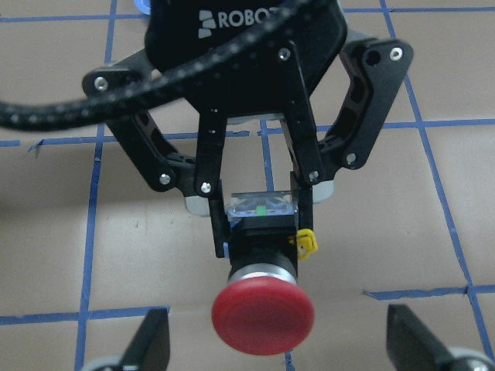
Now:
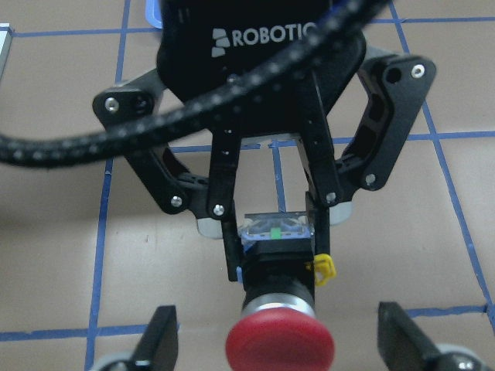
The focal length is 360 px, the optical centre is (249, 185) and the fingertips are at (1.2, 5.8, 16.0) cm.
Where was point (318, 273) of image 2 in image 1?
[301, 248]
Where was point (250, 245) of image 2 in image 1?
[236, 222]
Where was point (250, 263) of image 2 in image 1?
[236, 238]
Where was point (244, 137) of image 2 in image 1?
[229, 117]
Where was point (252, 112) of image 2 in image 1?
[236, 90]
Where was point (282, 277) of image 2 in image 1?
[266, 249]
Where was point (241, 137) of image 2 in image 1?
[227, 116]
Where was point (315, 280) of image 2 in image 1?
[298, 254]
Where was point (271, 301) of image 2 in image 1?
[255, 271]
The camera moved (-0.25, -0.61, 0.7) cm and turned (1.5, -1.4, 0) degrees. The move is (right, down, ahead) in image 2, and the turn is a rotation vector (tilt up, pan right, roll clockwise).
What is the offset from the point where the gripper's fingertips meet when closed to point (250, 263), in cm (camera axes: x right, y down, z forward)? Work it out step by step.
Match in image 1: (236, 238)
Lens distortion: small, but the point shifts too little to triangulate reliably
Depth by eye ≈ 15.8 cm
Right of the camera = (x - centre x) · depth / focal length = (250 - 249) · 15.8 / 360 = 0.0 cm
Down from the camera = (y - centre y) · depth / focal length = (263 - 185) · 15.8 / 360 = 3.4 cm
From the fingertips = (right, down, depth) - fingertips = (0.0, 3.4, 15.8) - (1.2, 5.8, 16.0) = (-1.2, -2.4, -0.2) cm
Between the fingers? no
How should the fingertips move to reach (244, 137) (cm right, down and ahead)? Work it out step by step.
Match in image 1: (229, 117)
Lens distortion: small, but the point shifts too little to triangulate reliably
Depth by eye ≈ 15.0 cm
Right of the camera = (x - centre x) · depth / focal length = (244 - 249) · 15.0 / 360 = -0.2 cm
Down from the camera = (y - centre y) · depth / focal length = (137 - 185) · 15.0 / 360 = -2.0 cm
From the fingertips = (right, down, depth) - fingertips = (-0.2, -2.0, 15.0) - (1.2, 5.8, 16.0) = (-1.4, -7.8, -1.0) cm
Between the fingers? no
